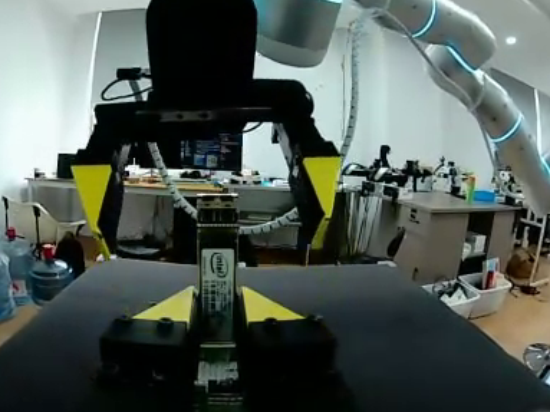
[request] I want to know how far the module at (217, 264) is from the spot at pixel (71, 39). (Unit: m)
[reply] 3.620 m.
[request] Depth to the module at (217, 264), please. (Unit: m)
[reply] 0.109 m.
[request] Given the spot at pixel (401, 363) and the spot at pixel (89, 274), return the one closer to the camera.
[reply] The spot at pixel (401, 363).
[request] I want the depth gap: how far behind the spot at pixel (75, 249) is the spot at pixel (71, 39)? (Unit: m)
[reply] 0.658 m.
